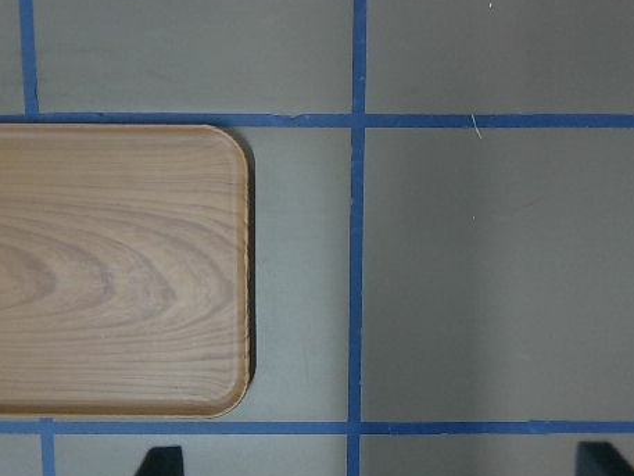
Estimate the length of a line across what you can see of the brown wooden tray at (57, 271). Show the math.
Real size ≈ 22.5 cm
Opposite edges: (65, 125), (65, 415)
Apparent size = 415 - 125 = 290 px
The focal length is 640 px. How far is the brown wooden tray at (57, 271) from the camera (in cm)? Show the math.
Depth = focal length * real size / apparent size = 640 * 22.5 / 290 = 49.7 cm
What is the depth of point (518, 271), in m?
0.495
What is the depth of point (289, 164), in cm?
48.5
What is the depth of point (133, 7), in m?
0.472
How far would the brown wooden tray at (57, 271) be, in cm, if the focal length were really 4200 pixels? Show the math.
Depth = focal length * real size / apparent size = 4200 * 22.5 / 290 = 325.9 cm
